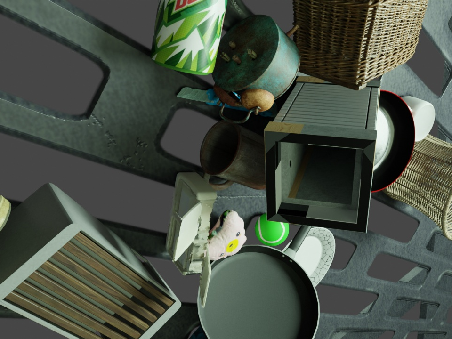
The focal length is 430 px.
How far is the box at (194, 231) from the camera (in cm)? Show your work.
Opposite edges: (209, 184), (200, 303)
Real span ≈ 17.7 cm
Span in pixels = sqrt((209 - 200)^2 + (303 - 184)^2) = 119 px
Distance = focal length * real span / span in pixels = 430 * 17.7 / 119 = 64.0 cm
